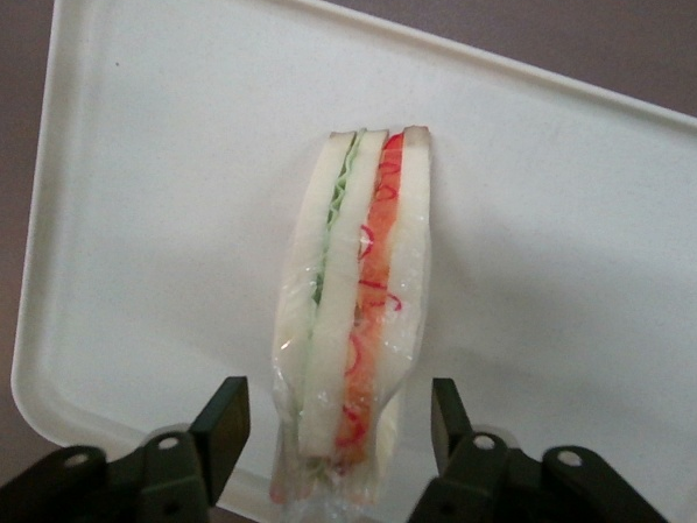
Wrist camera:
Teleop check: in the wrist view, should I jog up or down to line up with the wrapped sandwich near (356, 313), and how far? Give it in cm. A rough figure will do. Format: JSON Use signs: + is down.

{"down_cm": -3}

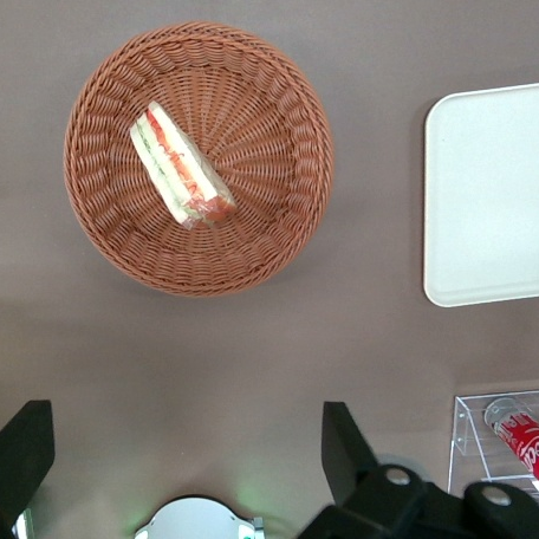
Teleop check: in the wrist view, should I jog up or down to line up with the basket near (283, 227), and how far? Give it in cm. A rough figure will do. Format: JSON Count down as positive.

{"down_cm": -3}

